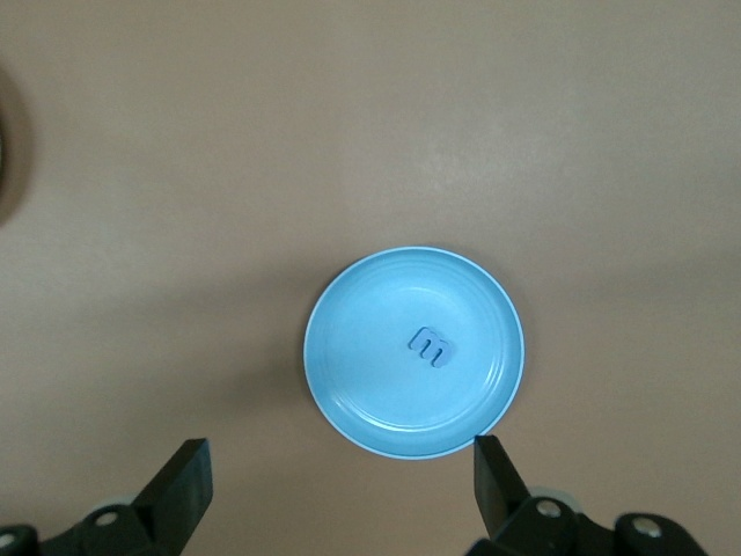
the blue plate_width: 19.7 cm.
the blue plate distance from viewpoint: 41.6 cm.
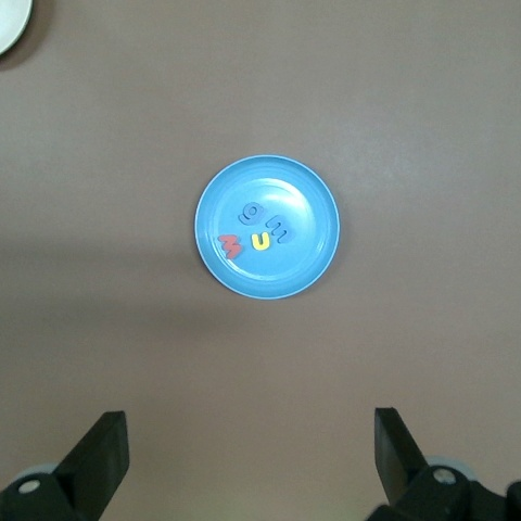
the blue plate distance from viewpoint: 59.0 cm.
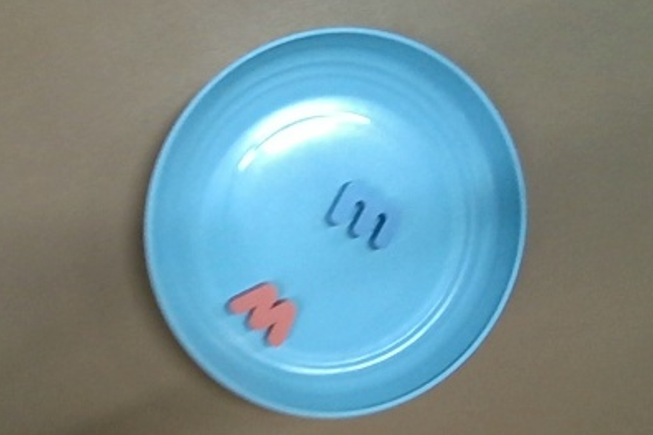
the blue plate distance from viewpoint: 33.7 cm.
